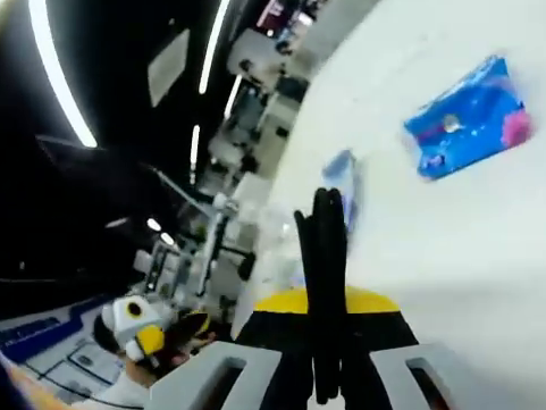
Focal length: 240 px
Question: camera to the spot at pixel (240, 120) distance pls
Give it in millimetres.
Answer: Roughly 5062 mm.

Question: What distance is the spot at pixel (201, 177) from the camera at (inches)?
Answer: Looks like 229.7 in.

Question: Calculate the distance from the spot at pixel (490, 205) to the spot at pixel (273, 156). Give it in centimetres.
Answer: About 521.8 cm apart.

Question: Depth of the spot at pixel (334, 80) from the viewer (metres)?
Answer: The depth is 0.704 m.

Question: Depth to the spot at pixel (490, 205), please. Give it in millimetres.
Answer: The spot at pixel (490, 205) sits about 125 mm away.

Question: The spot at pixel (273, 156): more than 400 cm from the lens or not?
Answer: yep

